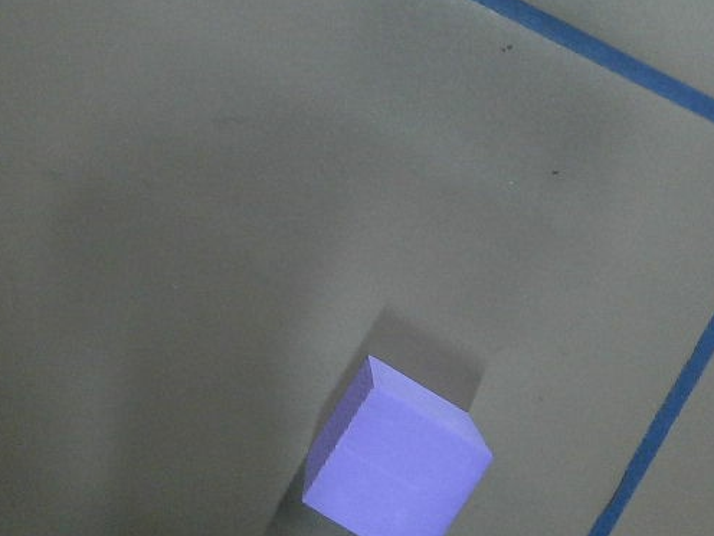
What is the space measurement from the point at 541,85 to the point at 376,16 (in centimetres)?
8.6

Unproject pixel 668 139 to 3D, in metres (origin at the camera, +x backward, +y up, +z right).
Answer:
(-0.329, 0.062, 0.151)

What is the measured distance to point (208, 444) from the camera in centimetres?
33.9

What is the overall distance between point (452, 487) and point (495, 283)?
0.342ft

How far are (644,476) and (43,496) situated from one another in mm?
311

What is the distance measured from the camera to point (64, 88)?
0.32m

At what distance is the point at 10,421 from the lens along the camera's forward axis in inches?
13.22

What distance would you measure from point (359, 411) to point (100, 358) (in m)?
0.14

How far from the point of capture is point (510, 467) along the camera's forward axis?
0.34m

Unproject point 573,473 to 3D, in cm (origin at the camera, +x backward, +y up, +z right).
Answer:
(-34.3, -10.5, 11.1)

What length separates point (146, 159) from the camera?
1.070 ft

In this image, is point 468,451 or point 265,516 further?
point 265,516

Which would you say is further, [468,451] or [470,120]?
[470,120]

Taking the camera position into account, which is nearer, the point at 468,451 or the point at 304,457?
the point at 468,451

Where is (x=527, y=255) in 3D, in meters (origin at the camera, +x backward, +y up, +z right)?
(-0.333, 0.006, 0.084)

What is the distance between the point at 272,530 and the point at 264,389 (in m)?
0.07

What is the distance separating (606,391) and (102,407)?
257 millimetres

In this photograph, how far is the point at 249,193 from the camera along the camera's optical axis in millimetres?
328

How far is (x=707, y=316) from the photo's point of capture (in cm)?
33.7

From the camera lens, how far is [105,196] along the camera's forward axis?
1.074ft

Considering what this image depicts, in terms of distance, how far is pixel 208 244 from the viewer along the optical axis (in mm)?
330
